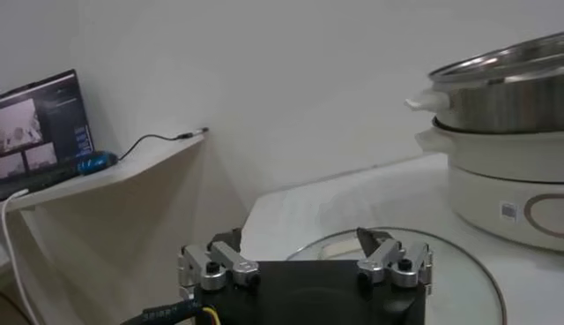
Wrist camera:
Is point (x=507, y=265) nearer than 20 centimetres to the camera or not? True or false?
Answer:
false
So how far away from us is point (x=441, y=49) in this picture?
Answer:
~65.7 centimetres
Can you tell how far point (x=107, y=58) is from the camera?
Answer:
~76.7 centimetres
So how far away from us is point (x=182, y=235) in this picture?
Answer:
~88.4 centimetres
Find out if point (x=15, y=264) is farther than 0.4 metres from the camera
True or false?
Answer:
true
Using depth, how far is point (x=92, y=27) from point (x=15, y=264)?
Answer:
~63.7 centimetres
